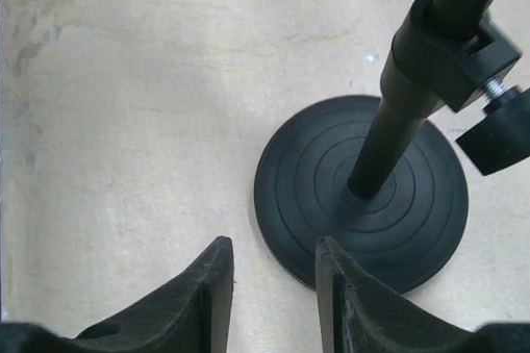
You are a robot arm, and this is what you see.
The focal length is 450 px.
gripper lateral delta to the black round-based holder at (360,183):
right: 4 cm
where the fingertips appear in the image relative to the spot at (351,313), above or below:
above
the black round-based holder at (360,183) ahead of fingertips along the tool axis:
6 cm
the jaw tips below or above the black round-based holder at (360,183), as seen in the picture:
below
